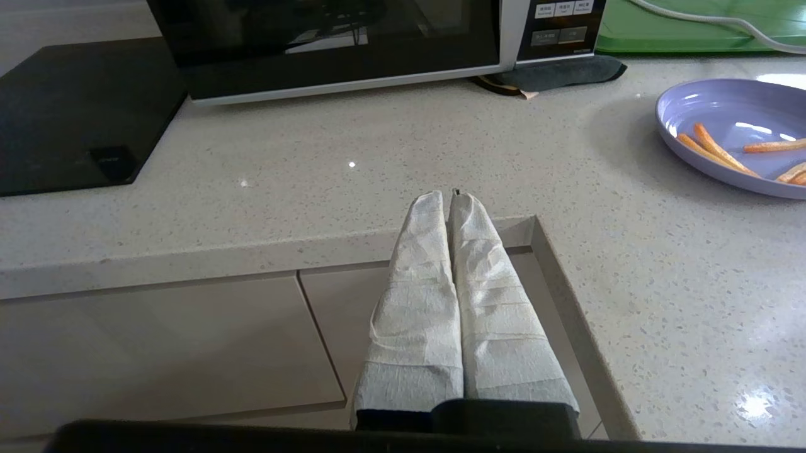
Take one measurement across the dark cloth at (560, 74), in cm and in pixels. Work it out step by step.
True size: about 18.0 cm
Edge pixels: (491, 82), (627, 67)
Size in the image = sqrt((627 - 491)^2 + (82 - 67)^2) = 137 px
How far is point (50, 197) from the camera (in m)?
0.402
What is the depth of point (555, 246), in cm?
32.4
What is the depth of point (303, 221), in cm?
35.7
